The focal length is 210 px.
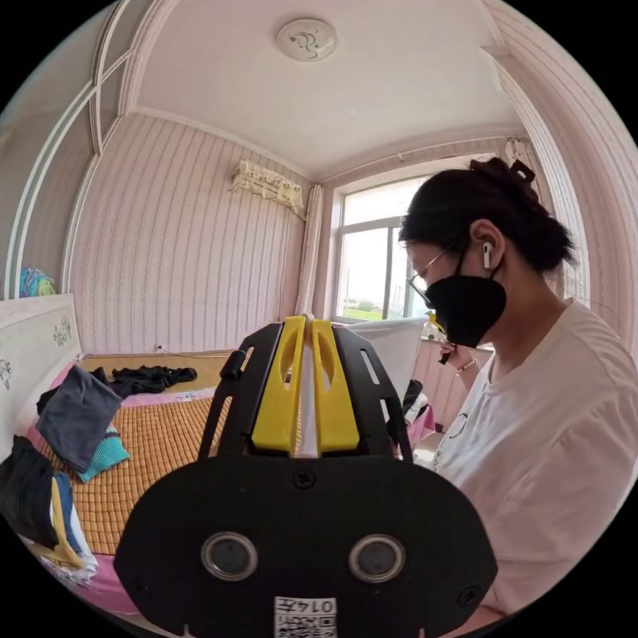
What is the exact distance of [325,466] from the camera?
0.049m

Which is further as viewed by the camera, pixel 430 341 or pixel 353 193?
pixel 353 193

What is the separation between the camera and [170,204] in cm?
159.9

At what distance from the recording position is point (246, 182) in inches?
77.24

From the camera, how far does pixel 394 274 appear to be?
7.471ft

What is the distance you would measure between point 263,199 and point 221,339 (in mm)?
1823

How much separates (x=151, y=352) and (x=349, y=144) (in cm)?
331.6

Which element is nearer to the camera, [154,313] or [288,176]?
[154,313]

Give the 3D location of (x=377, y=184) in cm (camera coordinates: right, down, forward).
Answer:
(82.2, -184.5, 244.4)

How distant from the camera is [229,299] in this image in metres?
2.242

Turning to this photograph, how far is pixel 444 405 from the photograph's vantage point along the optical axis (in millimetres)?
1690

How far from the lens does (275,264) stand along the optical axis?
2.607 metres

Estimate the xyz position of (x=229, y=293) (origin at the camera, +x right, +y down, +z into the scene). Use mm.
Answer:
(-1019, -287, 2235)

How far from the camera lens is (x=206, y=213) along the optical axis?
1887 millimetres

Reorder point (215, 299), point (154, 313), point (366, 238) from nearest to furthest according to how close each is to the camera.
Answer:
point (154, 313), point (215, 299), point (366, 238)

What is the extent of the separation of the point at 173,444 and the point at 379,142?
3.302 metres

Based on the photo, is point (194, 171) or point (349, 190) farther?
point (349, 190)

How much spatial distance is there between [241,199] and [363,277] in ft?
5.879

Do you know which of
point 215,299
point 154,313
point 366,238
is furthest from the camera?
point 366,238

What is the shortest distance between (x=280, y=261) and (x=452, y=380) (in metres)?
2.417

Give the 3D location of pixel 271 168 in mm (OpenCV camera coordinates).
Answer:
(-632, -2020, 2319)

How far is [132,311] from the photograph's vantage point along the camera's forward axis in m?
1.502

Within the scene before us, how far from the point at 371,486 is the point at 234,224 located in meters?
2.576
